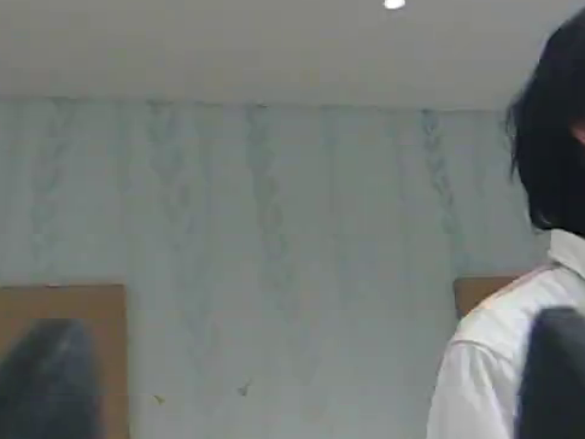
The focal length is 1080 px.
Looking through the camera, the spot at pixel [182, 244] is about 390 cm away.
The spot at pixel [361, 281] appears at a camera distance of 401 cm.
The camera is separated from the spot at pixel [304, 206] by 404 cm.
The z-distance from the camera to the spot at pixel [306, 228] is 402 cm.
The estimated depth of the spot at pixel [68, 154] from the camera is 390 cm.
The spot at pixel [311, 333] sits 391 cm from the camera.
